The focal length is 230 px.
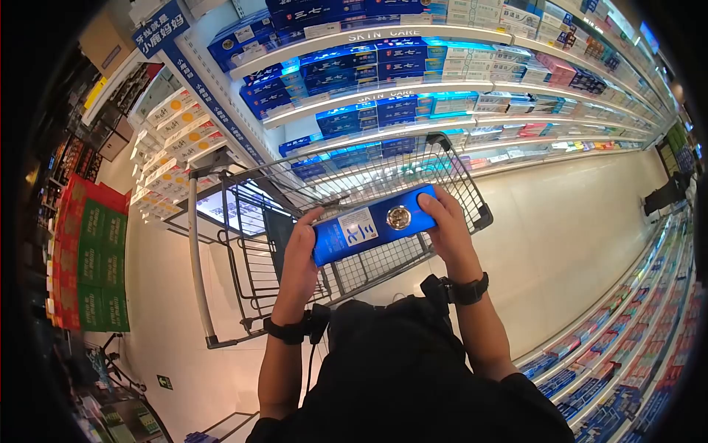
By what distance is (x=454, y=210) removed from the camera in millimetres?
298

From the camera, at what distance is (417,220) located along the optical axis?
300 millimetres

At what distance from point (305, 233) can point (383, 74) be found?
0.597 meters

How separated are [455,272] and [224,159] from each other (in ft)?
2.832

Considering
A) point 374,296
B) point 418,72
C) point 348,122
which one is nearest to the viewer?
point 418,72

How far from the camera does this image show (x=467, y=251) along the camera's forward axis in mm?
289

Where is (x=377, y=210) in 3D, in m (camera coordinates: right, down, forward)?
(0.016, -0.025, 0.292)

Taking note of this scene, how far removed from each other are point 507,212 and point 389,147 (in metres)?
0.939

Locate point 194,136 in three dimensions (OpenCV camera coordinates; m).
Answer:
(-0.524, -0.285, 0.507)

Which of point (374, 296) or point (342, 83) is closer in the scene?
point (342, 83)

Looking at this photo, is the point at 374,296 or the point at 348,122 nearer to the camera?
the point at 348,122

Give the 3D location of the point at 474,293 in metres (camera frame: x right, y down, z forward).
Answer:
(0.159, 0.094, 0.295)

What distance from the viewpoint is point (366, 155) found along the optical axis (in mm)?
1061

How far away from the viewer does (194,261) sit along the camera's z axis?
43.8 centimetres

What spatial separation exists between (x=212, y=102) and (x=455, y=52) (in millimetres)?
741

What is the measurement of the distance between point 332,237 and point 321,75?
0.551 metres

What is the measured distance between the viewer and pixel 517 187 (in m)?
1.235

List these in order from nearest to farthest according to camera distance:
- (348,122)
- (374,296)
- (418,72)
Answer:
(418,72) → (348,122) → (374,296)

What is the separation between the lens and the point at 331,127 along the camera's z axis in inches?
31.59

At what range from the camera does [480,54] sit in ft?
1.726

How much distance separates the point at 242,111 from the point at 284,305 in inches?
23.22

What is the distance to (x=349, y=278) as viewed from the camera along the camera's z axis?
903 millimetres
